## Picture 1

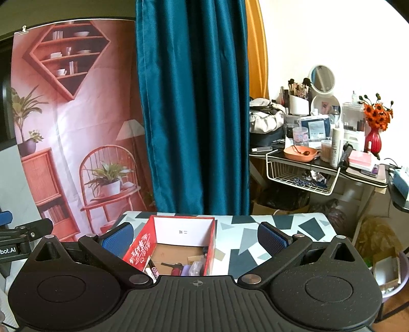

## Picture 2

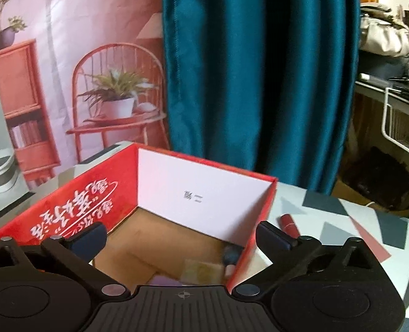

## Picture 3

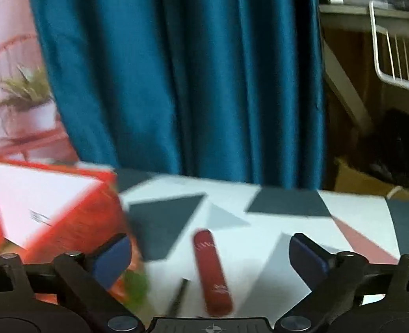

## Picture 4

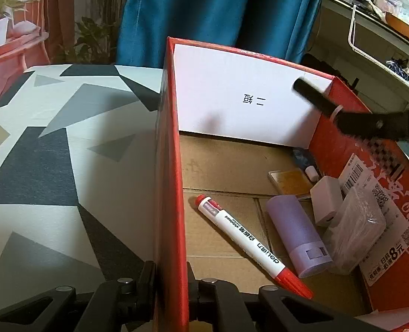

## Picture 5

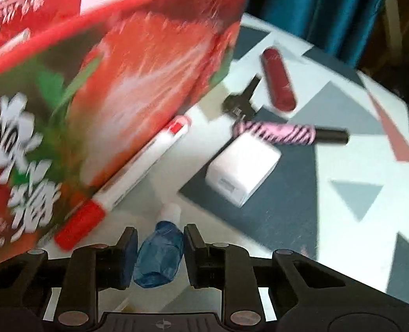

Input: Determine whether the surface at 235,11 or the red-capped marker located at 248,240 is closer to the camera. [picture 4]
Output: red-capped marker located at 248,240
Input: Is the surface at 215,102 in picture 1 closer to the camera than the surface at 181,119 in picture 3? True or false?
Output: False
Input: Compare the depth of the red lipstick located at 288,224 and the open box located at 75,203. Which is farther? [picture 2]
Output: red lipstick
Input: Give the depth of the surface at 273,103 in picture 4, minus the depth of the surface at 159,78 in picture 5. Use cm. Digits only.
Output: 13.3
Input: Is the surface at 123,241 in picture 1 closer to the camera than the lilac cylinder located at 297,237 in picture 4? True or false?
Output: True
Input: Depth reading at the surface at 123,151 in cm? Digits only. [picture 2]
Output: 35.0
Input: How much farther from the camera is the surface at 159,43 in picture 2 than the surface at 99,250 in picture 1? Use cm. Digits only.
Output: 87.3
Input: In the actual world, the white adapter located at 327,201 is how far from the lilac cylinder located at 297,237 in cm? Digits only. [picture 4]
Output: 5.9
